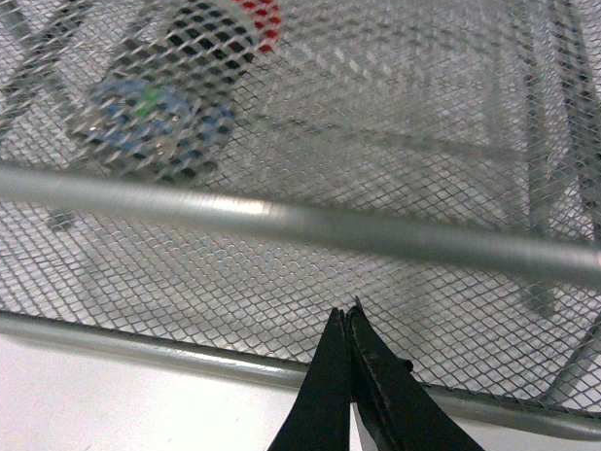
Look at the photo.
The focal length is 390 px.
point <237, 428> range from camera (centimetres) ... 16.5
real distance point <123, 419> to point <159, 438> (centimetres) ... 1.9
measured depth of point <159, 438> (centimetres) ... 16.6
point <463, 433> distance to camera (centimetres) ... 6.1
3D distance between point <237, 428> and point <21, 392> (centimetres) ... 10.4
